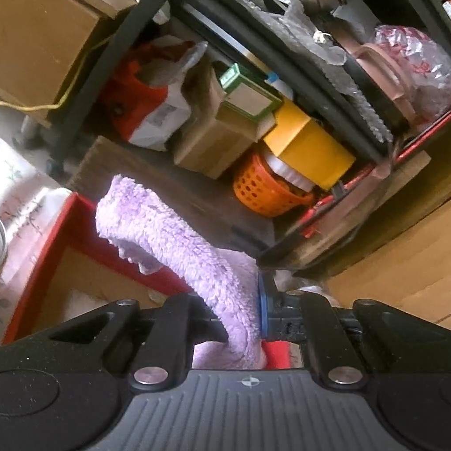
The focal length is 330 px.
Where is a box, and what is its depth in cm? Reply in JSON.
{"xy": [298, 140], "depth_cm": 68.6}
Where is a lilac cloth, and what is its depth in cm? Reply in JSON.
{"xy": [149, 234], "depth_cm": 9.8}
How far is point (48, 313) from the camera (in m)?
0.254
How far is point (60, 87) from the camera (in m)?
0.500
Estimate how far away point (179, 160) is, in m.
0.744
